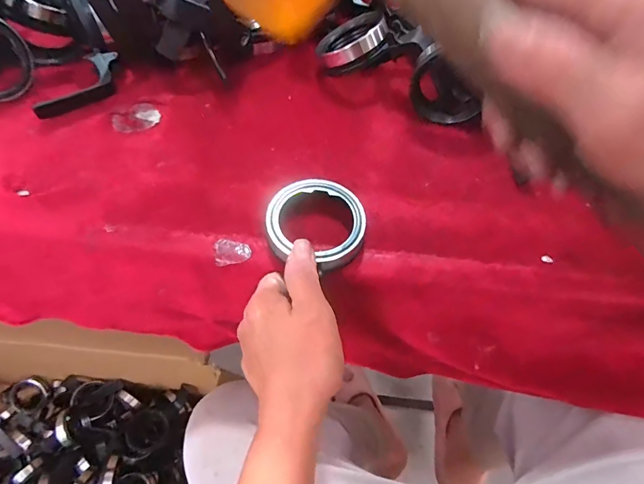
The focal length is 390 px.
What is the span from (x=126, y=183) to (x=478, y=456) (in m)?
0.670

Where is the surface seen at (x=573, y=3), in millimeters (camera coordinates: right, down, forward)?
(84, -79, 128)

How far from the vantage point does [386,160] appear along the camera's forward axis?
0.333 meters

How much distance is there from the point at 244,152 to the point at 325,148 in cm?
7.0

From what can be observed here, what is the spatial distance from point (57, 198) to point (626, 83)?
348 millimetres

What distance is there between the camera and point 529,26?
0.131 m

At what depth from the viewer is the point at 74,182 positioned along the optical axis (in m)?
0.306

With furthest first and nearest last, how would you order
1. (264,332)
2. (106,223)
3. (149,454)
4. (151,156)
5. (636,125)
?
(149,454) → (151,156) → (106,223) → (264,332) → (636,125)

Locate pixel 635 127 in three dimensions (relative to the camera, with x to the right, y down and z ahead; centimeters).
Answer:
(9.6, -3.5, 11.8)

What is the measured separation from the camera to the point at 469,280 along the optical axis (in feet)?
0.933

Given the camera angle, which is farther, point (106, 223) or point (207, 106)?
point (207, 106)

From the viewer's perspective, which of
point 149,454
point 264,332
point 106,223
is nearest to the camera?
point 264,332

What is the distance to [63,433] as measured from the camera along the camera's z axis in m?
0.653

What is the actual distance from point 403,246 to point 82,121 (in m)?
0.301

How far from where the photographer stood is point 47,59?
14.98 inches

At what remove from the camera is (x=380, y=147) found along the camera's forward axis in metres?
0.342

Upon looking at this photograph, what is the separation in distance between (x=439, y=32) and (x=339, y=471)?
34.6cm

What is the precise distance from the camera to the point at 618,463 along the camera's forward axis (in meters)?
0.331

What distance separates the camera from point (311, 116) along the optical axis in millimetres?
359

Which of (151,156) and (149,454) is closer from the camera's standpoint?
(151,156)

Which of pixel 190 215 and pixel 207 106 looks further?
pixel 207 106

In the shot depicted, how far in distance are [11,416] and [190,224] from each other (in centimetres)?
81.3

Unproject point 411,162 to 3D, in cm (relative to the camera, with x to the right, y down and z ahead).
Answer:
(7.7, -6.8, 32.9)
